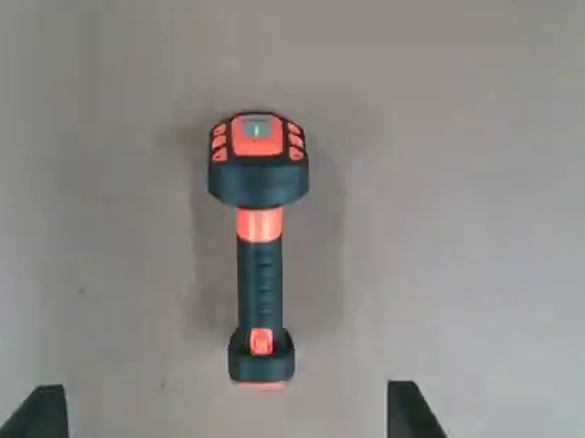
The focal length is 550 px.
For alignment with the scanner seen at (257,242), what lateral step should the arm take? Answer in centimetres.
Right 0.5 cm.

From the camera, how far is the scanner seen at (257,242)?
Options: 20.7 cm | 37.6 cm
37.6 cm

